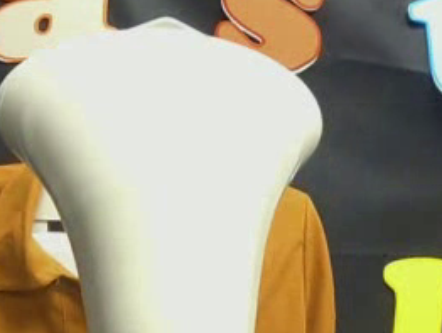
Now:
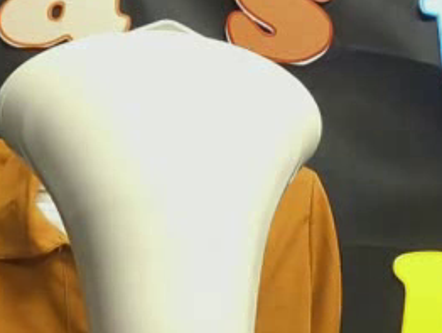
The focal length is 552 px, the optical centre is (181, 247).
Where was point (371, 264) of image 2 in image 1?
[362, 271]
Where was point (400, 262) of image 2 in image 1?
[391, 269]
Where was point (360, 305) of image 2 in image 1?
[351, 311]
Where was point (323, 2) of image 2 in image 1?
[311, 11]
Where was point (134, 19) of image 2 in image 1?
[124, 27]
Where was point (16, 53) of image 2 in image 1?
[3, 66]
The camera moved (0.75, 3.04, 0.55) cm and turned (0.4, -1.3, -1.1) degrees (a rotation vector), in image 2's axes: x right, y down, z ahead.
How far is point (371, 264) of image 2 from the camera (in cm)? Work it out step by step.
In image 1: (362, 271)
Lens distortion: too large to triangulate
Estimated depth ~ 91.8 cm
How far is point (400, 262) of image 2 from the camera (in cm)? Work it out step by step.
In image 1: (391, 269)
Lens distortion: too large to triangulate
Estimated depth ~ 92.2 cm
